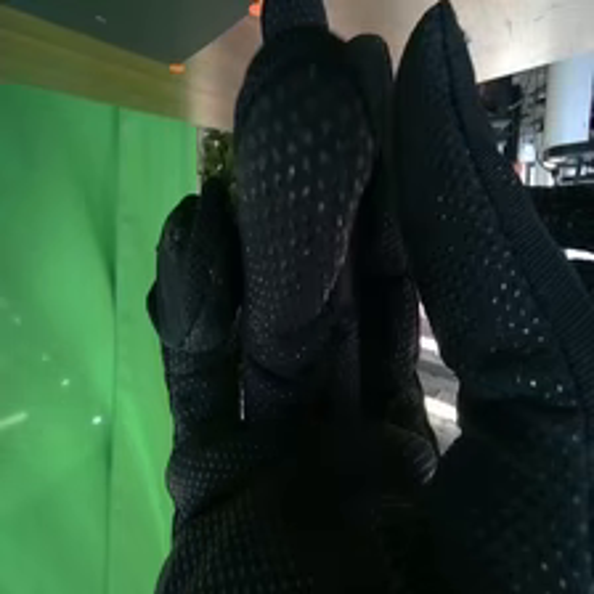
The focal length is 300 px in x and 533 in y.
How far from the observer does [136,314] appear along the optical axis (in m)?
1.050

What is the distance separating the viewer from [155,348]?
3.543 ft

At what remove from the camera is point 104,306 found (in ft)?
3.349

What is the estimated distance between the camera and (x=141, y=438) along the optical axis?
1.093m

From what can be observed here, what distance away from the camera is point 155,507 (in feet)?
3.727

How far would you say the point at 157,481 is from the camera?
1.127 m
